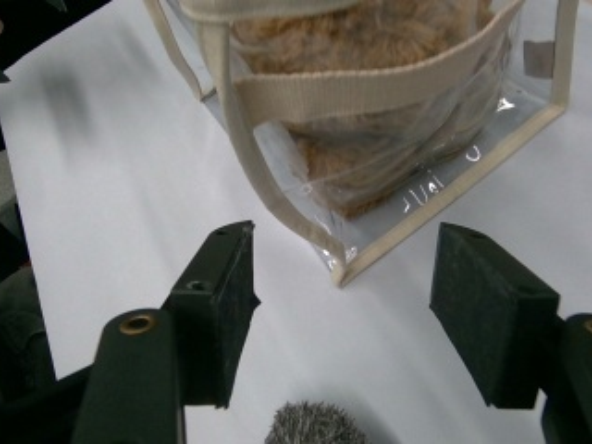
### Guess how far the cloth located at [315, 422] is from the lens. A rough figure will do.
8 in

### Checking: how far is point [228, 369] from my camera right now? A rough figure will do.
3 in

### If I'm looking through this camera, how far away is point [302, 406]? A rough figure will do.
8 in

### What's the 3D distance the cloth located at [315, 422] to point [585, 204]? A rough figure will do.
8 in

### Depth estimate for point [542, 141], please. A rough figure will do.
10 in

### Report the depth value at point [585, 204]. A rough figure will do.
9 in

